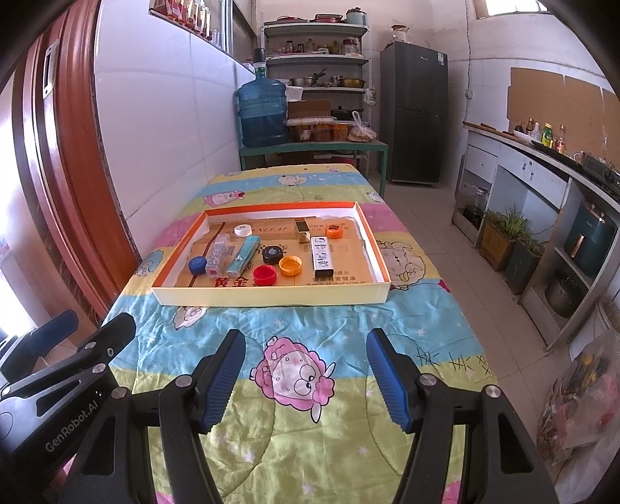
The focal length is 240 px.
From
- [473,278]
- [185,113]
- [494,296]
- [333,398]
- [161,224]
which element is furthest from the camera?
[473,278]

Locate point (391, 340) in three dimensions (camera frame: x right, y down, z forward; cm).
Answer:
(8.8, 7.4, 23.3)

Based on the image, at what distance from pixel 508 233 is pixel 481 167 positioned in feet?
1.428

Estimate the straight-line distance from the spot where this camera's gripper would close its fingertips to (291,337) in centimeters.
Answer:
12.0

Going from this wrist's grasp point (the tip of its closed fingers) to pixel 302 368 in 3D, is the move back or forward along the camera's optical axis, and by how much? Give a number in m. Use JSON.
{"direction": "forward", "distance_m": 0.083}

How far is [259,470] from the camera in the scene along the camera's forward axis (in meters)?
0.136

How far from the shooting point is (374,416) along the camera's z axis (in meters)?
0.171

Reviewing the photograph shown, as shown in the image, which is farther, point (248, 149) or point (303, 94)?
point (303, 94)

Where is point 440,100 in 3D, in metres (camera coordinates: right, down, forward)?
(1.245, -1.599, 1.551)

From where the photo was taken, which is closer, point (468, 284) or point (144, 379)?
point (144, 379)

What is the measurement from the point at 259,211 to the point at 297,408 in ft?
1.166

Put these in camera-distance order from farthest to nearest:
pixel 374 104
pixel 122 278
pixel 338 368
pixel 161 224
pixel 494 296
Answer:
1. pixel 374 104
2. pixel 494 296
3. pixel 161 224
4. pixel 122 278
5. pixel 338 368

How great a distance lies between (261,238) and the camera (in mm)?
379

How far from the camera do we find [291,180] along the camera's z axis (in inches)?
25.51

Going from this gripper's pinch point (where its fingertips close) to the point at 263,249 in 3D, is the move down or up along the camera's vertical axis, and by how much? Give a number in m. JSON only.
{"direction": "up", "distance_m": 0.068}

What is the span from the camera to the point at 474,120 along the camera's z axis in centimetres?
144.6

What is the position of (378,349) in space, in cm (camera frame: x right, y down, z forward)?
(3.0, 3.4, 9.6)

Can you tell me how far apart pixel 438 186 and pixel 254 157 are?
1.874 metres

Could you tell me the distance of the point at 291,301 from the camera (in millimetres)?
269

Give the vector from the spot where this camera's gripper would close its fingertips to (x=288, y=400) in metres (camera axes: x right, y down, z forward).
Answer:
(-0.018, 0.078, 0.059)

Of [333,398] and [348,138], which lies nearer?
[333,398]

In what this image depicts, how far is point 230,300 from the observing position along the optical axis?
0.267 m

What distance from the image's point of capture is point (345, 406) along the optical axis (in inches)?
7.13

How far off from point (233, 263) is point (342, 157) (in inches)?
70.56

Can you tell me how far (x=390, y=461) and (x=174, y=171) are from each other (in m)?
0.687

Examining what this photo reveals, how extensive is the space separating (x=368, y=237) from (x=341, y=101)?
7.623 feet

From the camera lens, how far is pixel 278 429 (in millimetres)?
166
